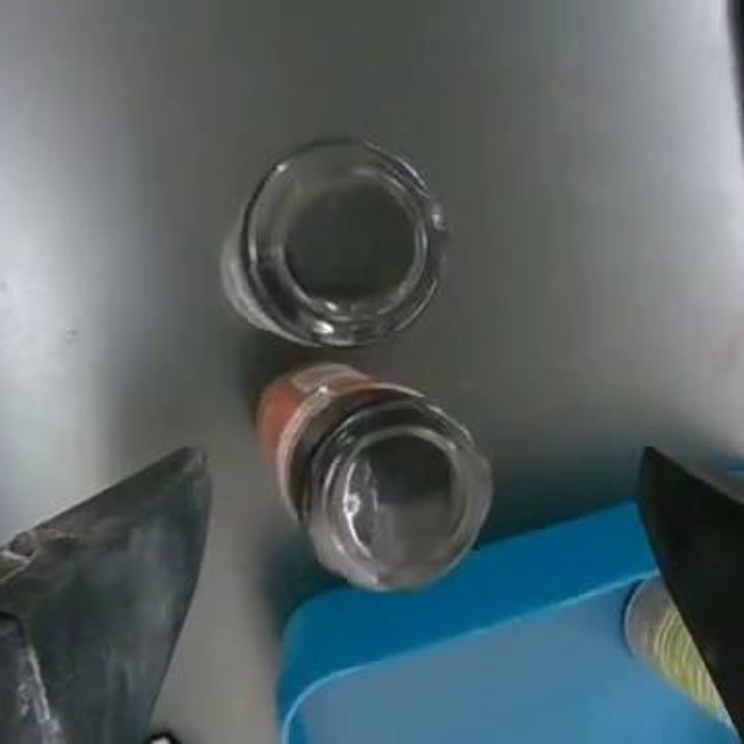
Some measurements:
How far ahead of the fingertips is the blue tray at x=587, y=623, measured along the gripper's pointing direction? Answer: It's 5.2 inches.
Where does the blue tray at x=587, y=623 sit laterally compared with the fingertips? Answer: Estimate: 3.1 inches to the right.
Which one, up or down in the camera frame, makes the tool point straight at the blue tray at x=587, y=623? Answer: Down from the camera's view.
